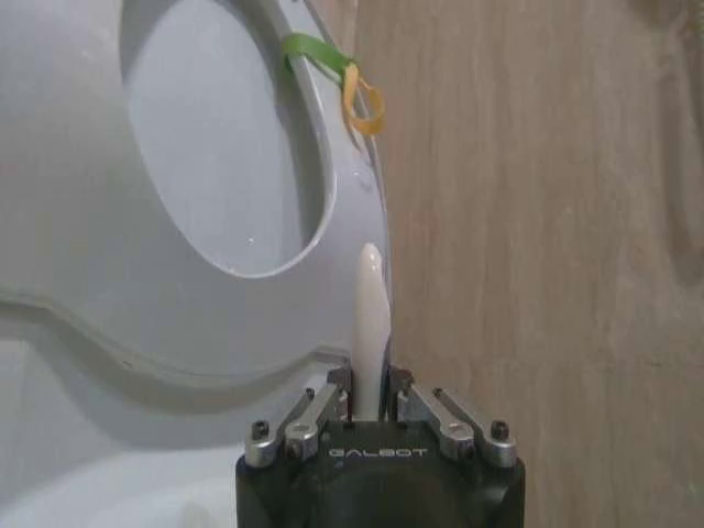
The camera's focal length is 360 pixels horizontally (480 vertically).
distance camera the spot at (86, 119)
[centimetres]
Somewhere near 22.5 centimetres.
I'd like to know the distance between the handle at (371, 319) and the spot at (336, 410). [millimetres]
Somewhere around 41 millimetres.
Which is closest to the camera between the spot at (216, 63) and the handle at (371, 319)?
The handle at (371, 319) is the nearer one.
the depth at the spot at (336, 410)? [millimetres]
159 millimetres or so.
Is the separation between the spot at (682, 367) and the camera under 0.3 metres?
No
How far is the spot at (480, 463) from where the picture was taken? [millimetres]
Estimated at 121 millimetres.
